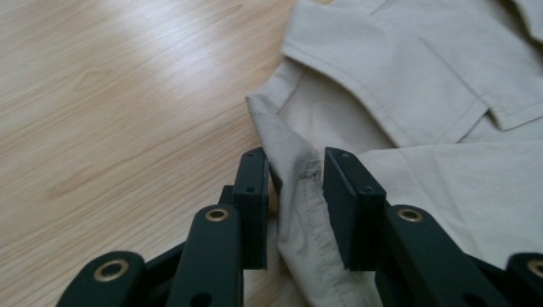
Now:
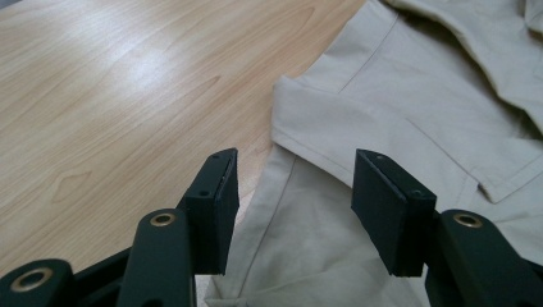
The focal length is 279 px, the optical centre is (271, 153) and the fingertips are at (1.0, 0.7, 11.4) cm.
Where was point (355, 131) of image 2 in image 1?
[362, 43]
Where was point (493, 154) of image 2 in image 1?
[512, 85]
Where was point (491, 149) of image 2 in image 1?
[510, 80]
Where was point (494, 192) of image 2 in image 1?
[506, 119]
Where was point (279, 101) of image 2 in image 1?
[293, 18]
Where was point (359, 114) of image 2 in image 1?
[369, 28]
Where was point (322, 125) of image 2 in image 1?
[331, 39]
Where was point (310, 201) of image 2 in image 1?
[309, 111]
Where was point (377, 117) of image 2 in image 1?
[387, 30]
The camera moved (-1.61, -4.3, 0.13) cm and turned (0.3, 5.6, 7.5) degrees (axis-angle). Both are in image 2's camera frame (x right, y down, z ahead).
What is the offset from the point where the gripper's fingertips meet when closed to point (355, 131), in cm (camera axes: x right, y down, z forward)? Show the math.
In image 1: (362, 43)
Lens distortion: small
Corrected for the turn = (362, 43) rotated by (-0.3, -5.6, -7.5) degrees = (318, 38)
Shift in y = 38 − 131 = -93 px
Pixels from centre = 38 − 153 = -115 px
Depth = (focal length × move down − pixels from centre × move ahead) / shift = (279 × (-4.3) − (-115) × 0.13) / (-93) = (-1199.7 − (-14.95)) / (-93) = -1184.75 / (-93) = 12.7 cm
Right of the camera = (x − centre x) × depth / focal length = (355 − 271) × 12.7 / 279 = 3.8 cm
Down from the camera = (y − centre y) × depth / focal length = (131 − 153) × 12.7 / 279 = -1.0 cm
Offset = (right, down, depth) − fingertips = (3.8, -1.0, 12.7) − (1.0, 0.7, 11.4) = (2.8, -1.7, 1.3) cm
Would closing now pinch that exact spot? no
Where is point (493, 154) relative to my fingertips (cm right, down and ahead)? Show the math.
In image 1: (512, 85)
Lens distortion: small
Corrected for the turn = (512, 85) rotated by (-0.3, -5.6, -7.5) degrees = (458, 64)
Shift in y = 64 − 154 = -90 px
Pixels from centre = 64 − 153 = -89 px
Depth = (focal length × move down − pixels from centre × move ahead) / shift = (279 × (-4.3) − (-89) × 0.13) / (-90) = (-1199.7 − (-11.57)) / (-90) = -1188.13 / (-90) = 13.2 cm
Right of the camera = (x − centre x) × depth / focal length = (493 − 271) × 13.2 / 279 = 10.5 cm
Down from the camera = (y − centre y) × depth / focal length = (154 − 153) × 13.2 / 279 = 0.0 cm
Offset = (right, down, depth) − fingertips = (10.5, 0.0, 13.2) − (1.0, 0.7, 11.4) = (9.5, -0.7, 1.8) cm
Would closing now pinch that exact spot? no
